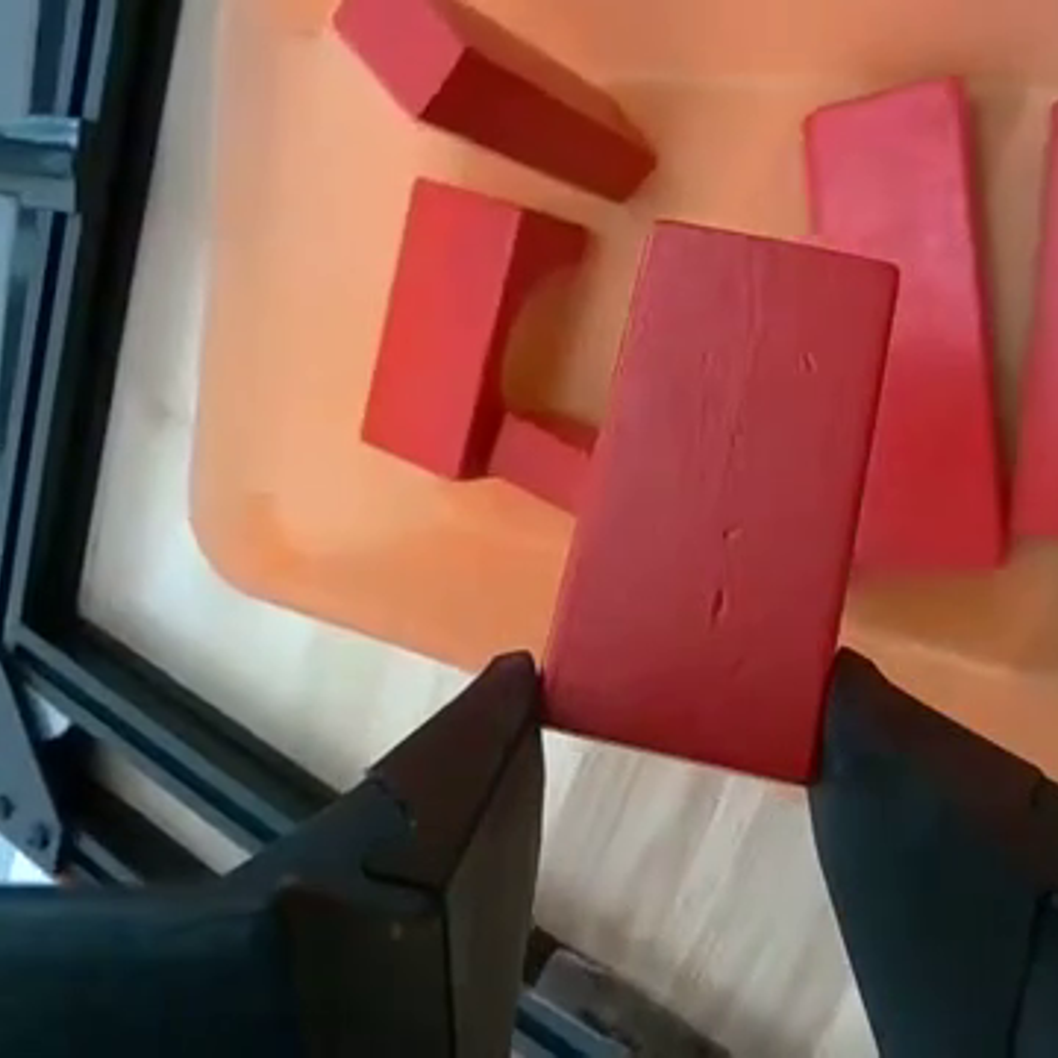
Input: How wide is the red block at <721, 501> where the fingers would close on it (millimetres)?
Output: 28
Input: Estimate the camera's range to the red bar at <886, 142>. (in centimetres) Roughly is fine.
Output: 17
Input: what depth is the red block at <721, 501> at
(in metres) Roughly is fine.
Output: 0.10
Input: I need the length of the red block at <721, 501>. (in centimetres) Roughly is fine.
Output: 6
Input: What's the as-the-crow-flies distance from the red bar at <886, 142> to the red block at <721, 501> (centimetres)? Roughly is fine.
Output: 11
